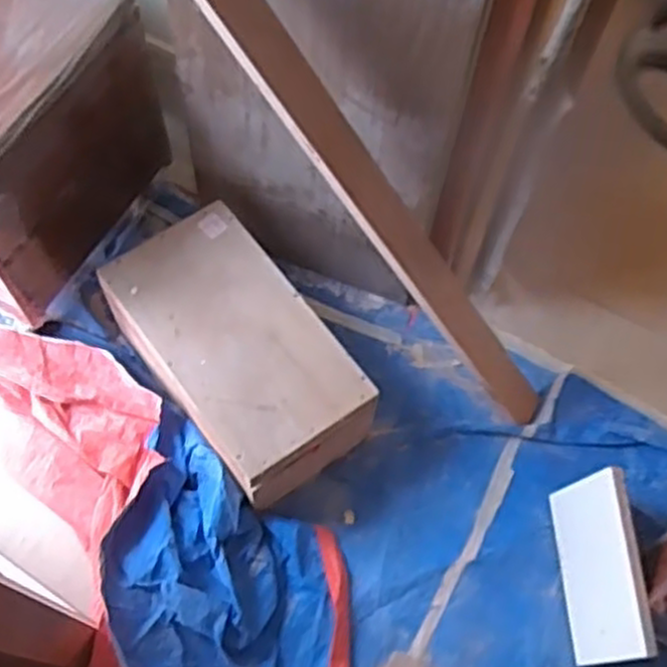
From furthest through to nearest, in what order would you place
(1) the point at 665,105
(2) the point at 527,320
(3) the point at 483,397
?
(1) the point at 665,105
(2) the point at 527,320
(3) the point at 483,397

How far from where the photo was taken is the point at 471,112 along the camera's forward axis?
1.313m

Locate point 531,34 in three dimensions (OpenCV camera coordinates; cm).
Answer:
(25.9, -38.8, 115.8)

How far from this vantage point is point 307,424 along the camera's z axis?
133.1cm

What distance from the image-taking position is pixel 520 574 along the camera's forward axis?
1.417m

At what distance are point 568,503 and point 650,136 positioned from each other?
943 mm

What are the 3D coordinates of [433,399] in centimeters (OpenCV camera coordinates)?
(18.9, 13.4, 154.2)

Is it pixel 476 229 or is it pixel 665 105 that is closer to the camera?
pixel 476 229

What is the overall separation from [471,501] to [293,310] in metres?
0.473

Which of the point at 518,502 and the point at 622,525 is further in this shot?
the point at 518,502

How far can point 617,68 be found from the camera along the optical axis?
6.729 feet

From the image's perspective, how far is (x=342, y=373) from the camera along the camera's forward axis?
1.368 m

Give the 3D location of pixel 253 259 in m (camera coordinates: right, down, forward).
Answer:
(-0.150, -0.129, 1.475)

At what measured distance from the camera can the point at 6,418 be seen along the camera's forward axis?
4.990ft

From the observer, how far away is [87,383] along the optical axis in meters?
1.530

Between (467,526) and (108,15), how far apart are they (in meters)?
1.051

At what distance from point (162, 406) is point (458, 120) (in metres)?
0.694

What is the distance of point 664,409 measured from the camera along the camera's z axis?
1623 mm

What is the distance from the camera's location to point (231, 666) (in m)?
1.293

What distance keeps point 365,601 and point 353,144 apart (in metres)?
0.781

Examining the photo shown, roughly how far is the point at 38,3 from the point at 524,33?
0.784 meters

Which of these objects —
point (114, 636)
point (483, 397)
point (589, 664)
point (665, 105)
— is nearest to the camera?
point (114, 636)
